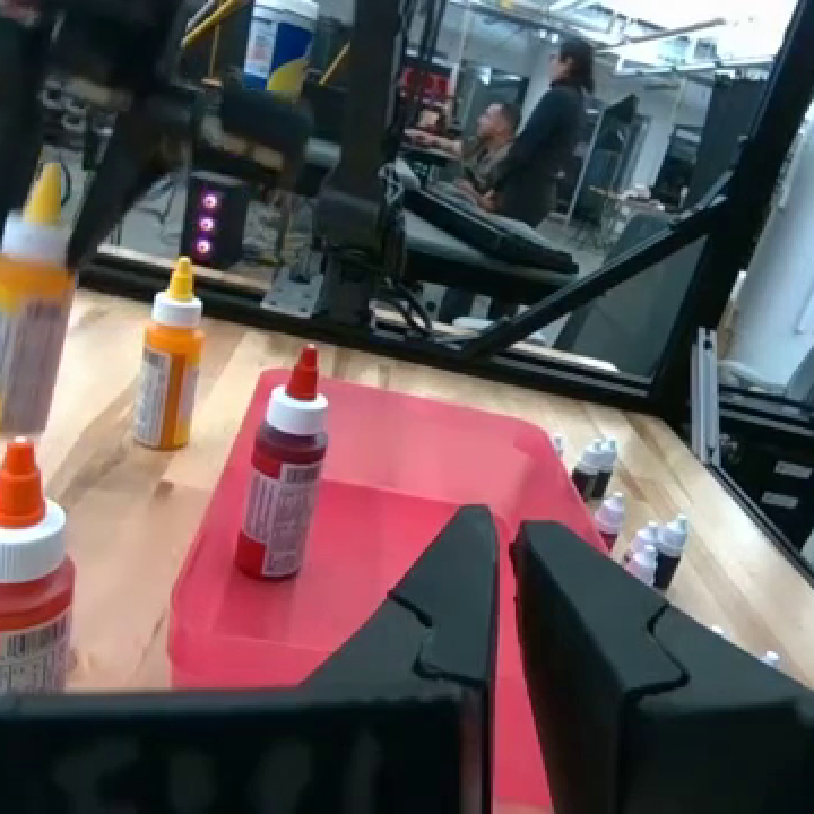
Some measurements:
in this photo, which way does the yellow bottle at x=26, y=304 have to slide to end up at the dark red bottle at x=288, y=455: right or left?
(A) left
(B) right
(B)
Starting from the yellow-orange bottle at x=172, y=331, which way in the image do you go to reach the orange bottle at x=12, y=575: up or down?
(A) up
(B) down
(B)
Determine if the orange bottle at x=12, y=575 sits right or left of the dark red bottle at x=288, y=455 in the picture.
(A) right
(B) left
(B)
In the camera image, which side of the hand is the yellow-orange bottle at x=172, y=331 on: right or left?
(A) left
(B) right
(A)
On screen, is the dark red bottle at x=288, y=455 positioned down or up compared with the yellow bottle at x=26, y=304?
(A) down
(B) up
(A)
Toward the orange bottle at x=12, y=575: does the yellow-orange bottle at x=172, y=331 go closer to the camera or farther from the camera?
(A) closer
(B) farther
(A)
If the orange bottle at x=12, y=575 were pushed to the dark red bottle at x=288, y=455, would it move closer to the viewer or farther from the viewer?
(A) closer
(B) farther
(B)
